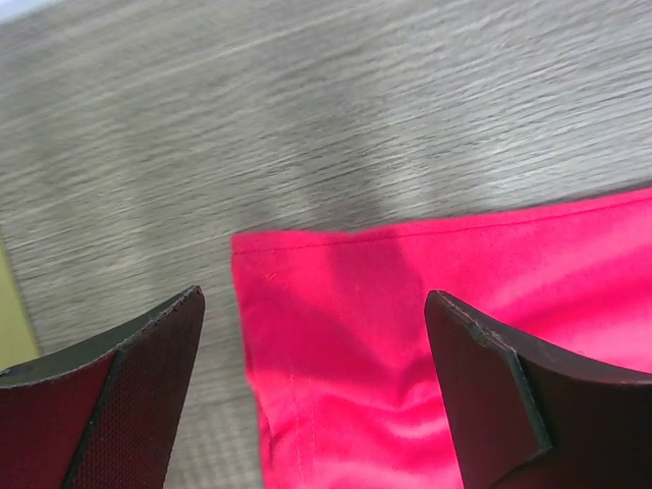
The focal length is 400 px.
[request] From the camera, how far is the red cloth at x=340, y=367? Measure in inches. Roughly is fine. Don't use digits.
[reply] Seven inches.
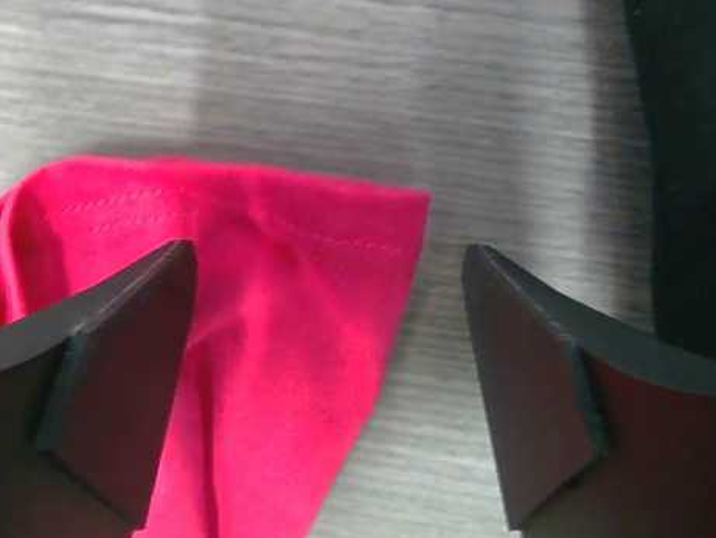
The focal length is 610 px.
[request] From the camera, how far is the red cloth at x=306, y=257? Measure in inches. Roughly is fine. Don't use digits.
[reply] Six inches.
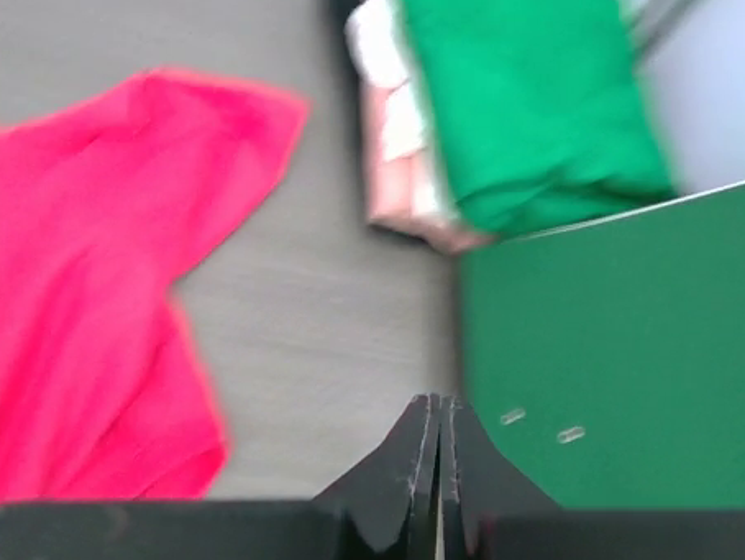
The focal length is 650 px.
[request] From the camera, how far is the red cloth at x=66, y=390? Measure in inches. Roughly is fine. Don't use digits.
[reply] Twelve inches.
